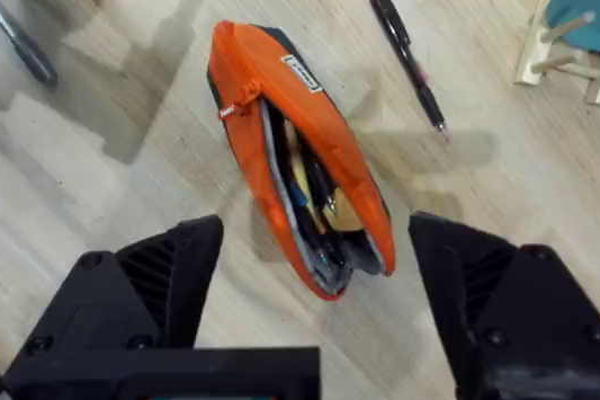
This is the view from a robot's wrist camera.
> Tell me the distance between the black pen located at (392,16) and the orange bag located at (267,89).
0.151 meters
> For a 0.05 meters opening, is the orange bag narrow enough?
No
> Which is at less depth: the orange bag or the black pen located at (392,16)?
The orange bag
> Along its longest axis, how long is the orange bag?
0.213 meters
